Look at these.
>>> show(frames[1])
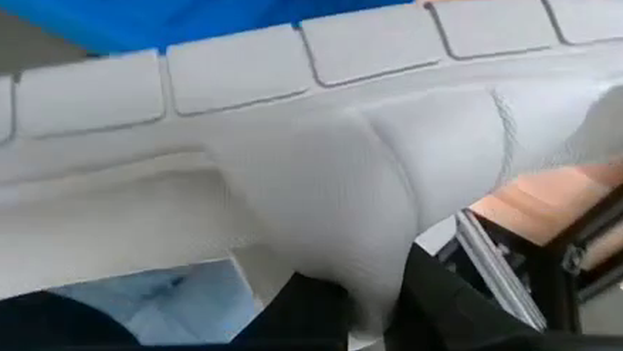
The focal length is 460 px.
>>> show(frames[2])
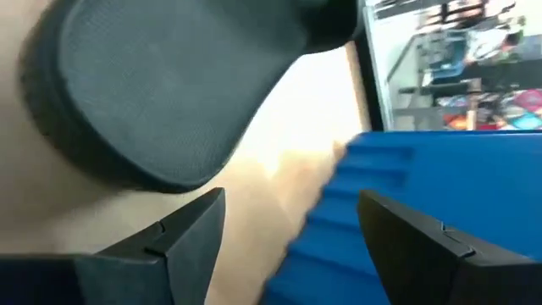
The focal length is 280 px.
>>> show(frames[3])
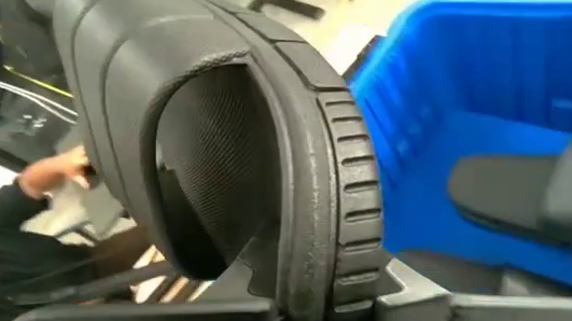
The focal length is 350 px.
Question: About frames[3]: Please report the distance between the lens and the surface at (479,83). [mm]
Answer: 469 millimeters.

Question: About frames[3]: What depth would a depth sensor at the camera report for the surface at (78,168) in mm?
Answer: 939 millimeters.

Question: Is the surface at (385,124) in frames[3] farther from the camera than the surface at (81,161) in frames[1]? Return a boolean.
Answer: True

